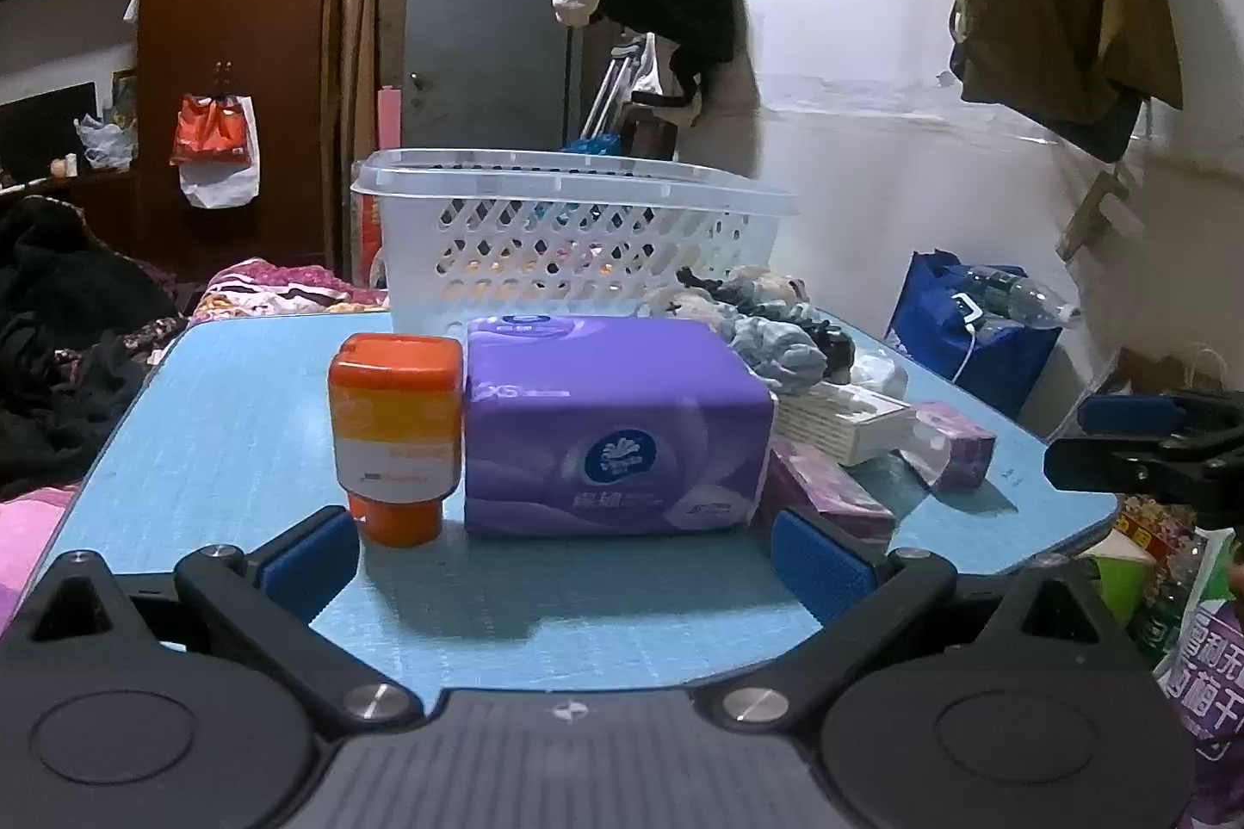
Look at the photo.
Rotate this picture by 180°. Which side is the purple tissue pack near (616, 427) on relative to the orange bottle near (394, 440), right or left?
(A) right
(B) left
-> B
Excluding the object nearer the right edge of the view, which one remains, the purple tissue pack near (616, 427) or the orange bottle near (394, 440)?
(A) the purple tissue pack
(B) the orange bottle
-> B
